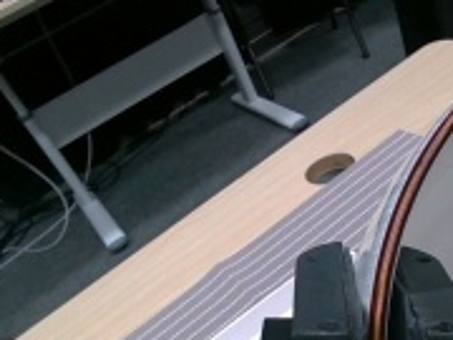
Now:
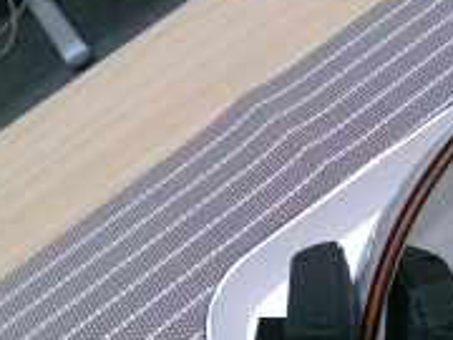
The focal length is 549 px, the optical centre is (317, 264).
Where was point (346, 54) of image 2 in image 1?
[273, 239]
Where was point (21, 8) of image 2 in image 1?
[72, 206]
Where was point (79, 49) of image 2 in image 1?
[117, 235]
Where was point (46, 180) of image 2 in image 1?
[106, 317]
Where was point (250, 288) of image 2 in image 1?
out of view
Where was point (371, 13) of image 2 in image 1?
[288, 216]
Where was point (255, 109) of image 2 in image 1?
[223, 271]
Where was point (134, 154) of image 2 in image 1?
[156, 300]
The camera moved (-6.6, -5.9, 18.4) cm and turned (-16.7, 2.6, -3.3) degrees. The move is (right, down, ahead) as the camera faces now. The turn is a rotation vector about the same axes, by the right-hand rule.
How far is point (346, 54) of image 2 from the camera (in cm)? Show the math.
Match in image 1: (273, 239)
Lens distortion: small
Without the rotation = (273, 239) rotated by (16.7, -2.6, 3.3) degrees = (251, 68)
Shift in x = 251 - 346 = -95 px
Pixels from centre = 251 - 317 = -66 px
Depth = (focal length * move right - pixels from centre * move ahead) / shift = (549 * (-6.6) - (-66) * 18.4) / (-95) = (-3623.4 - (-1214.4)) / (-95) = -2409 / (-95) = 25.4 cm
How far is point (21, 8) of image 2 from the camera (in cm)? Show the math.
Match in image 1: (72, 206)
Lens distortion: small
Without the rotation = (72, 206) rotated by (16.7, -2.6, 3.3) degrees = (28, 14)
Shift in x = 28 - 21 = 7 px, too small to triangulate
Depth by eye ≈ 167.4 cm
